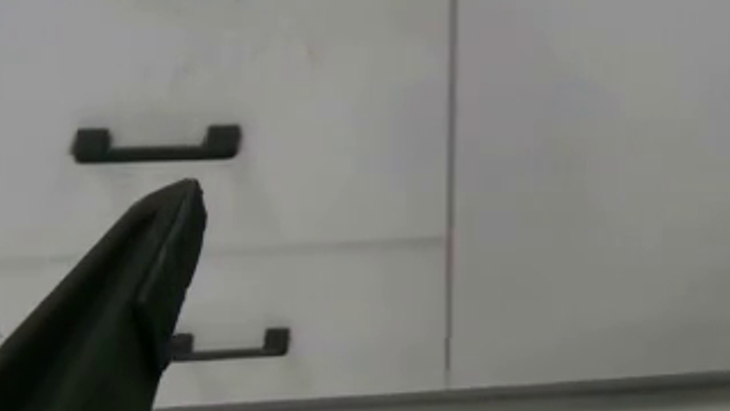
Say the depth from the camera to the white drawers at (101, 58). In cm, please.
45.7 centimetres.

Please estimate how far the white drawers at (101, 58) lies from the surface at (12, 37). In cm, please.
I get 4.8 centimetres.

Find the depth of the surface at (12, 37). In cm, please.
That's 45.0 centimetres.

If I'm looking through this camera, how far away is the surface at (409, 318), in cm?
Roughly 61.5 centimetres from the viewpoint.

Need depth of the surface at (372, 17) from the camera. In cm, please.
43.9 centimetres, roughly.

